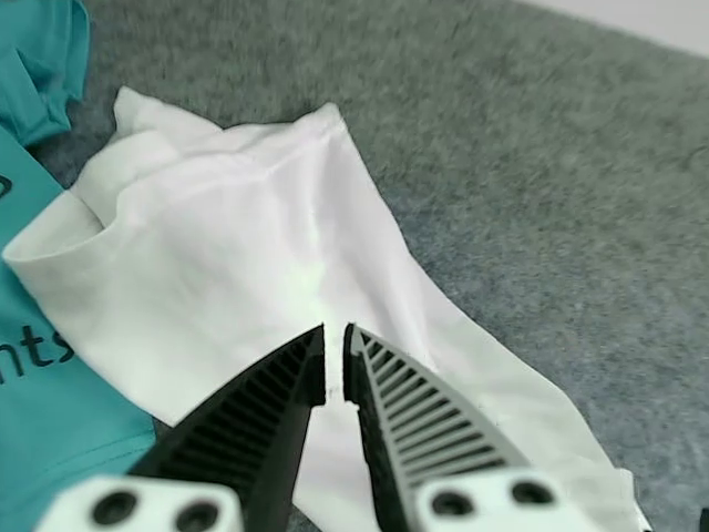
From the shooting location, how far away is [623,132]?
0.282m

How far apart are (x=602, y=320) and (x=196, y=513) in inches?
9.24

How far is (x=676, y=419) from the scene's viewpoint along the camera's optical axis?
248 mm

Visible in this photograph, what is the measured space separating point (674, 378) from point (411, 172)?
16.7cm

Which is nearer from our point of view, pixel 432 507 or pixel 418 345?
pixel 432 507

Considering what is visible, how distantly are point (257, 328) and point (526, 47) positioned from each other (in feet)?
0.715

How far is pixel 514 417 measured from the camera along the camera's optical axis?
0.761 feet

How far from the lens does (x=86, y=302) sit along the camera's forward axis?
0.208 meters

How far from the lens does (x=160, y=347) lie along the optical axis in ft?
0.707

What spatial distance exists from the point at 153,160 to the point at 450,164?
5.74 inches

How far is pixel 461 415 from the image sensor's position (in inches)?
3.67

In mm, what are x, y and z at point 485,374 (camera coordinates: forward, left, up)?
(239, -66, -53)

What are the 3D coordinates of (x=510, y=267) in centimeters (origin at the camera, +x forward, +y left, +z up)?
(25.2, -8.2, -0.3)

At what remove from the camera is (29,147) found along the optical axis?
0.241m

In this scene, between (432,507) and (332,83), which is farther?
(332,83)

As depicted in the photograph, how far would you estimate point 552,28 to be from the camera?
29.5cm

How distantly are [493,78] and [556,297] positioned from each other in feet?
0.409

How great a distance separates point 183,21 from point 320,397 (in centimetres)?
22.3

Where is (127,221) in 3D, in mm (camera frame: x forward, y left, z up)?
(217, 94, 17)

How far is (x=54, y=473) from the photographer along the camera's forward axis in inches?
7.54

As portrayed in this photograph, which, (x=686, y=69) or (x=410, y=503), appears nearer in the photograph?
(x=410, y=503)
